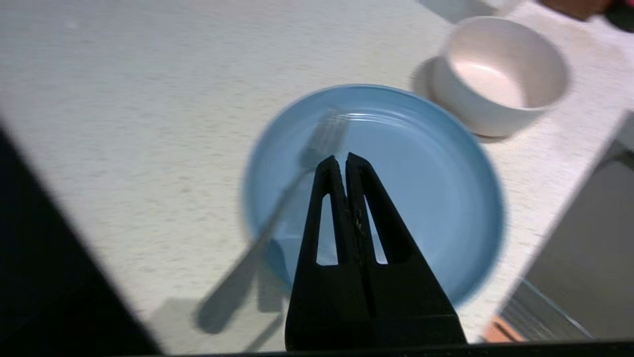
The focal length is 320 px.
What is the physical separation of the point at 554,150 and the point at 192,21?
1.238 feet

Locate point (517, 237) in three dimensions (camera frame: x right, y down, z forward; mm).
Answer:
(160, 42, 248)

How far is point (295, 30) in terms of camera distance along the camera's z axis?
333mm

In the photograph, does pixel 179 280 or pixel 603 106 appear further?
pixel 603 106

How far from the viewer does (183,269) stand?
0.22 meters

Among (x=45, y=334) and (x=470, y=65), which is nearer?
(x=45, y=334)

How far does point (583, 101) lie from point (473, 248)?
230mm

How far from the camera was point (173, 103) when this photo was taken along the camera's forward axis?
282mm

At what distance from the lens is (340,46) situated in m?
0.33

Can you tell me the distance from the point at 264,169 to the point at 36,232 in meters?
0.17

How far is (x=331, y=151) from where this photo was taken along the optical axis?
257 millimetres

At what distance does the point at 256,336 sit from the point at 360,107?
19.6cm

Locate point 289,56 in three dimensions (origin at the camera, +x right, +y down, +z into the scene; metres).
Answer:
(-0.025, -0.127, 0.316)

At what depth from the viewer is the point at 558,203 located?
0.26m

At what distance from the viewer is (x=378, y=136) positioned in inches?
10.56

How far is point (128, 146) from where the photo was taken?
261mm

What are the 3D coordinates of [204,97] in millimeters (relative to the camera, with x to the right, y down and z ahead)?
(-99, -77, 287)

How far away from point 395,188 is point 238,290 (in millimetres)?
139

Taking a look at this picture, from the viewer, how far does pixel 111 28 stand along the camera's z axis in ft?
1.04

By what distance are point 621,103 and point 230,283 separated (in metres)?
0.41

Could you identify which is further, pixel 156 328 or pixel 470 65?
pixel 470 65
